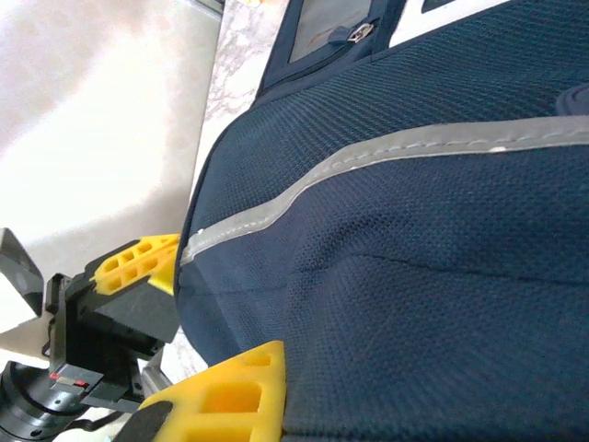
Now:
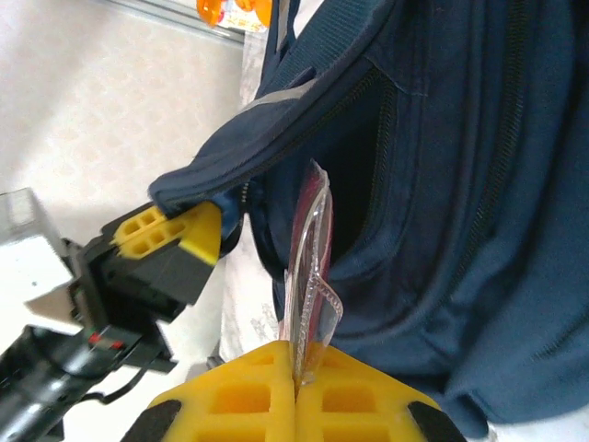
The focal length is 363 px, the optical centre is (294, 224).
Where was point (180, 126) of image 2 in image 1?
[135, 98]
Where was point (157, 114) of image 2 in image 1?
[108, 79]
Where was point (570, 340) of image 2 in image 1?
out of view
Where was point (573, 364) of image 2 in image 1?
out of view
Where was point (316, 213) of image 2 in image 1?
moved
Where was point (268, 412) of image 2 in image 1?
on the gripper
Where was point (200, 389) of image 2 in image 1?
on the gripper
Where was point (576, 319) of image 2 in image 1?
out of view
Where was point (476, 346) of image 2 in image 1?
out of view
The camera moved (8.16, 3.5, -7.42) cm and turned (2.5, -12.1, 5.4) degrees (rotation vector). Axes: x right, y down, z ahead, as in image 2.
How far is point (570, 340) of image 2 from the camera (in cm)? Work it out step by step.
In image 1: out of view, so can't triangulate
Estimated depth ~ 14.4 cm
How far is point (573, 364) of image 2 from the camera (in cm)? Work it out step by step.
In image 1: out of view, so can't triangulate
Estimated depth ~ 15.6 cm
